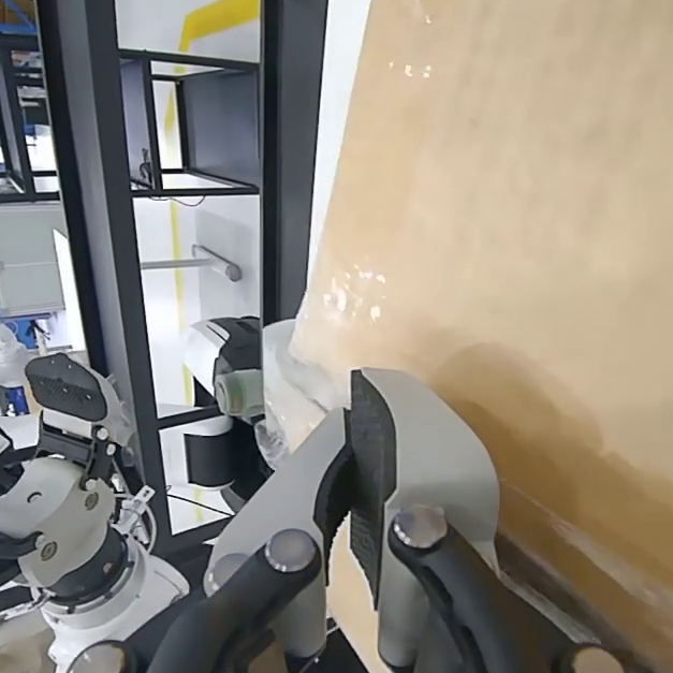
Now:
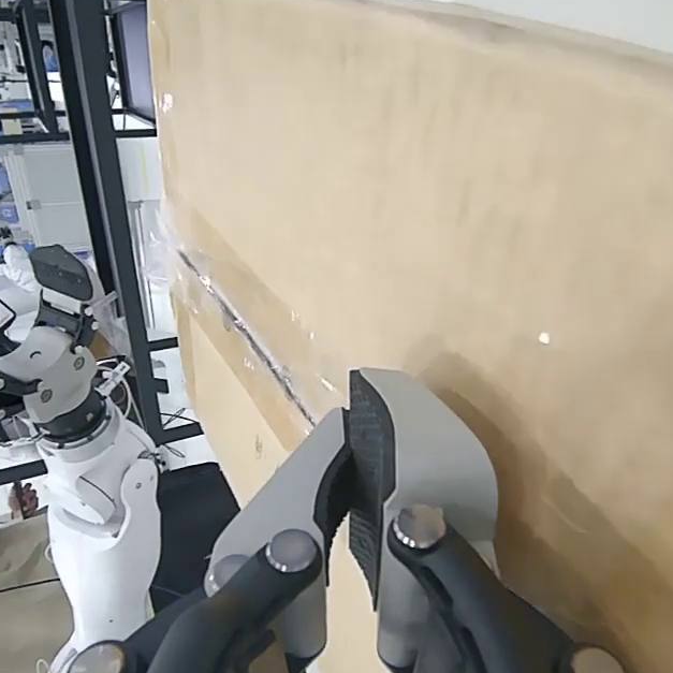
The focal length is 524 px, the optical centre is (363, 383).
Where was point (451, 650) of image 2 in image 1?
on the gripper
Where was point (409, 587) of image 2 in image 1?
on the gripper
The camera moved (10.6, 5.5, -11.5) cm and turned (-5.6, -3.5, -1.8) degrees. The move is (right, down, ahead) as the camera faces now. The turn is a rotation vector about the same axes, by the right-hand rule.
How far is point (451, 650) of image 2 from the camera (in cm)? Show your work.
In image 1: it moves with the camera, so can't triangulate
Estimated depth ≈ 7.7 cm
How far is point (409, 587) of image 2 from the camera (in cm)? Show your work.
In image 1: it moves with the camera, so can't triangulate
Estimated depth ≈ 8.4 cm
